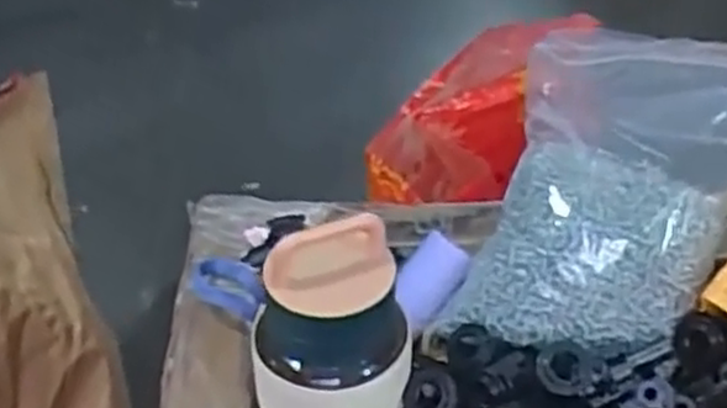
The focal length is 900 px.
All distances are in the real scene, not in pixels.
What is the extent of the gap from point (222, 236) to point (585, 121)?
239mm

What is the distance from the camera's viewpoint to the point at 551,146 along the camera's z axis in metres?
0.491

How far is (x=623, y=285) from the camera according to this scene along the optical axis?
17.58 inches

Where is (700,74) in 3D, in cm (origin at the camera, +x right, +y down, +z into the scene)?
(18.5, -7.1, 48.2)

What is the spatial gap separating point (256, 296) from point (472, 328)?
12.4cm

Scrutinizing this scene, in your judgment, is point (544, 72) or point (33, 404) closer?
point (544, 72)

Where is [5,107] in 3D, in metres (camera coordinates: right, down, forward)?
(-0.364, -0.098, 0.955)

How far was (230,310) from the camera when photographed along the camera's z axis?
1.668 feet

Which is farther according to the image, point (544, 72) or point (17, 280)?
point (17, 280)

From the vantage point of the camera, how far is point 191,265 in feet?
1.791

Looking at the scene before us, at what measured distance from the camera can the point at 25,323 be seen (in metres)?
0.845

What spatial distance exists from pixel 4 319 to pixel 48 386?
4.86 inches

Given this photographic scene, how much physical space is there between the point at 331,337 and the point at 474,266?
0.113m

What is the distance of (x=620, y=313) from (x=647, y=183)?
0.071 m

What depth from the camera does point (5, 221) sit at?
0.889 meters

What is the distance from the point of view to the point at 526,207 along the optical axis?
475 millimetres

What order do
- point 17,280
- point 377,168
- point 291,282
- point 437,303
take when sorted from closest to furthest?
point 291,282 < point 437,303 < point 377,168 < point 17,280

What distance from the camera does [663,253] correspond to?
447mm

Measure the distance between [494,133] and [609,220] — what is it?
1.355 ft

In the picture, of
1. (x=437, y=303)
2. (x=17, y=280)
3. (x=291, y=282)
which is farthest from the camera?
(x=17, y=280)

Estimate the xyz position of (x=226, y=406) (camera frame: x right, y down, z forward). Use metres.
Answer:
(-0.071, 0.105, 0.472)

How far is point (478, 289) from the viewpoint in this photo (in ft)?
1.575

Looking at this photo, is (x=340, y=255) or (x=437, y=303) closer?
(x=340, y=255)
